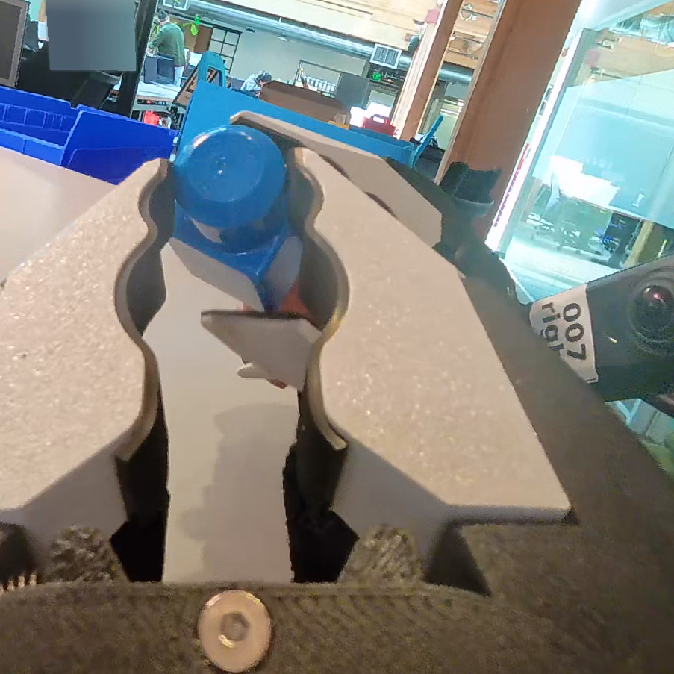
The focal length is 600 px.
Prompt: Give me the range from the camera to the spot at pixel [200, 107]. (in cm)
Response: Around 92.9 centimeters

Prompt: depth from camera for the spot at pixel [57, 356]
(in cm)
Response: Around 7.8 centimeters

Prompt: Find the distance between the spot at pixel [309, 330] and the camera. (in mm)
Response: Around 172 millimeters

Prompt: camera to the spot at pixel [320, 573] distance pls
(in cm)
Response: Around 25.0 centimeters

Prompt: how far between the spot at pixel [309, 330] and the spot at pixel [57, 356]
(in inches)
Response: Around 3.9 inches

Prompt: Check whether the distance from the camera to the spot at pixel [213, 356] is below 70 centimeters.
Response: Yes

